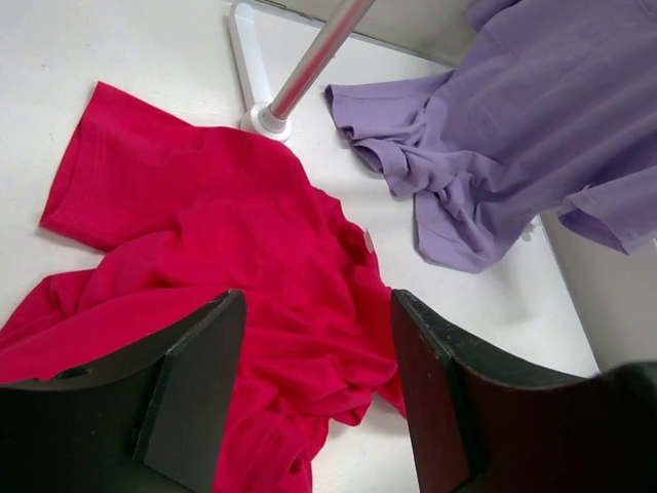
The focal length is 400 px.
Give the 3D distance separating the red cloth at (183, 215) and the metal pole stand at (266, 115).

approximately 0.166 metres

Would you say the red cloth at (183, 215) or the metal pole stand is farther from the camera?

the metal pole stand

